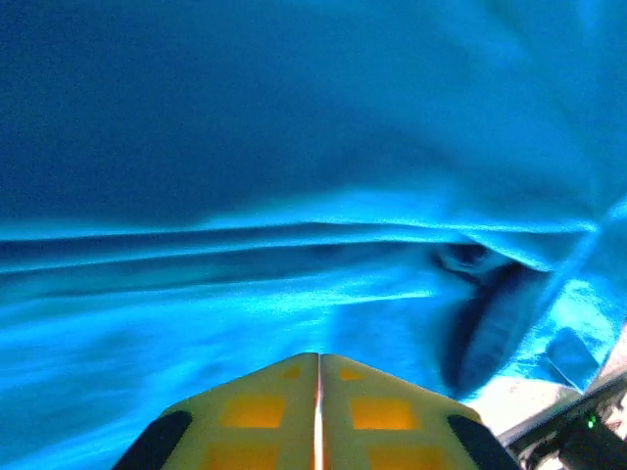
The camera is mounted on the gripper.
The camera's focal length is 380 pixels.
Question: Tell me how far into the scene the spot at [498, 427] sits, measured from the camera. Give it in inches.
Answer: 12.4in

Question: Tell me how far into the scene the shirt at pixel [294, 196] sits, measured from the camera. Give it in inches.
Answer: 3.8in

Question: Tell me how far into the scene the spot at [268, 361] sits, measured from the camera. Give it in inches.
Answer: 5.5in

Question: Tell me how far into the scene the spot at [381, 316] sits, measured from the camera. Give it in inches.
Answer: 6.0in

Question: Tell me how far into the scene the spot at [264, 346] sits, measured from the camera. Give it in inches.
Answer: 5.3in

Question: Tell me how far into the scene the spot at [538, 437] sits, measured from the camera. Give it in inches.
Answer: 14.5in

